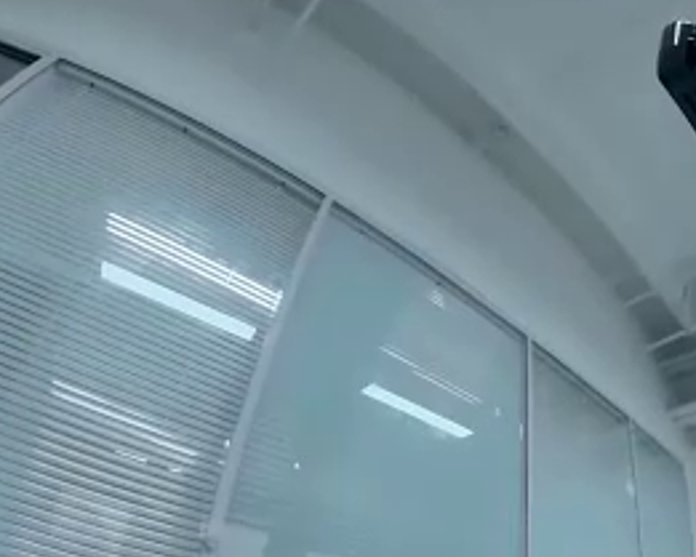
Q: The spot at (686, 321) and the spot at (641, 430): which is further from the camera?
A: the spot at (686, 321)
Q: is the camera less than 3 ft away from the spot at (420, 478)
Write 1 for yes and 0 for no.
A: 0
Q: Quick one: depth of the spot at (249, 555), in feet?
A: roughly 2.5 ft
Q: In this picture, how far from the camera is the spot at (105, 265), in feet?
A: roughly 3.4 ft
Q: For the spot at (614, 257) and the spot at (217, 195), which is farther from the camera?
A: the spot at (614, 257)
